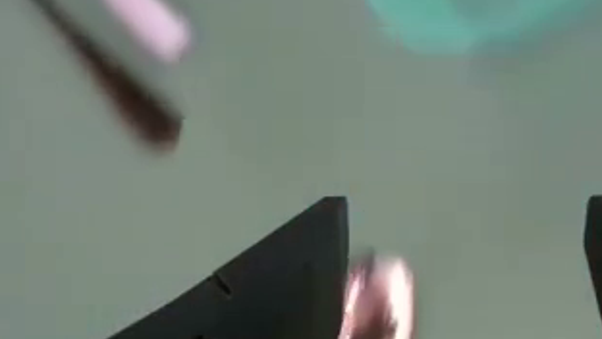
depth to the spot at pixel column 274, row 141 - 0.234 m
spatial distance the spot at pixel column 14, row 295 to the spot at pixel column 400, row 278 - 0.170 m
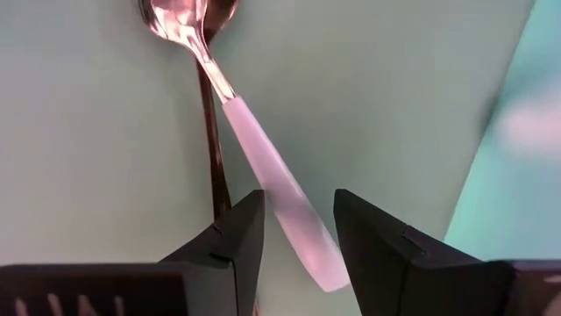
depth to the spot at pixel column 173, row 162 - 0.119 m
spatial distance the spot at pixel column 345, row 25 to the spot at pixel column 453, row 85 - 0.056 m
